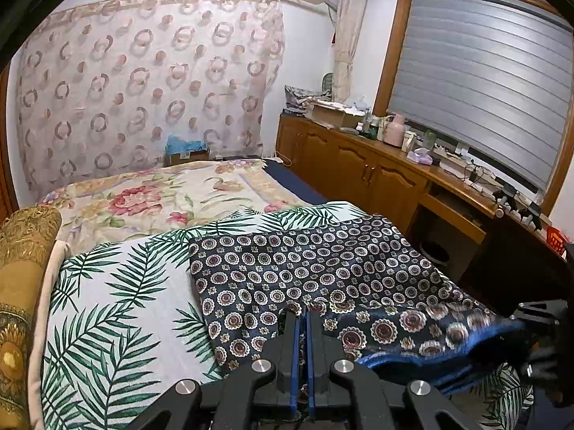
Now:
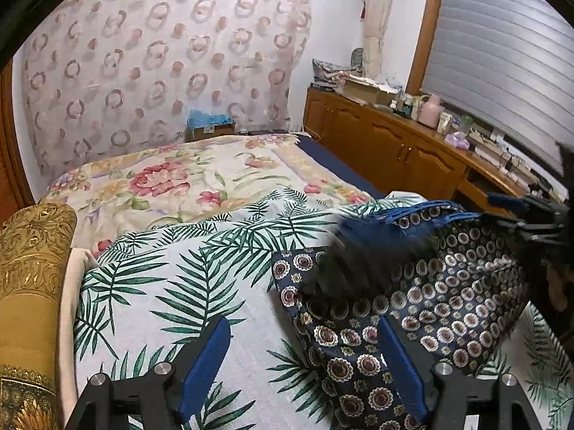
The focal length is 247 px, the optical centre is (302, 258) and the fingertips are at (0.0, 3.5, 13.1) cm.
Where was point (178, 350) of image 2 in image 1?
[118, 307]
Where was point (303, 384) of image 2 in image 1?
[196, 333]
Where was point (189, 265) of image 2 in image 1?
[136, 254]
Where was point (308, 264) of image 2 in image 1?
[212, 244]
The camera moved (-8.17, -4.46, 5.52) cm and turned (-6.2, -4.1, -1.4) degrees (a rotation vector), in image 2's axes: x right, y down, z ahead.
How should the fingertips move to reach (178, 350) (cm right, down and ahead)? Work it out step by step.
Same point in image 1: (118, 307)
Lens distortion: significant, but it mostly cancels in the depth
Without the rotation = (118, 307) rotated by (6.2, 4.1, 1.4) degrees = (146, 274)
Shift in y = 274 - 350 = -76 px
Pixels from centre = 274 - 258 = 16 px
Depth = (focal length * move down - pixels from centre * move ahead) / shift = (247 * (-4.46) - 16 * 5.52) / (-76) = (-1101.62 - 88.32) / (-76) = -1189.94 / (-76) = 15.7 cm
Right of the camera: about -9.2 cm
Down from the camera: about 6.8 cm
From the fingertips = (right, down, depth) - fingertips = (-9.2, 6.8, 15.7) - (0.0, 3.5, 13.1) = (-9.2, 3.3, 2.6) cm
Between the fingers? no
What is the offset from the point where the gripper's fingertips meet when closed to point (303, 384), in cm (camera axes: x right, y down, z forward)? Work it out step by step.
Same point in image 1: (196, 333)
Lens distortion: too large to triangulate
Depth by eye: about 15.4 cm
Right of the camera: about 0.0 cm
Down from the camera: about 8.7 cm
From the fingertips = (right, down, depth) - fingertips = (0.0, 8.7, 15.4) - (0.0, 3.5, 13.1) = (0.0, 5.2, 2.3) cm
Between the fingers? no
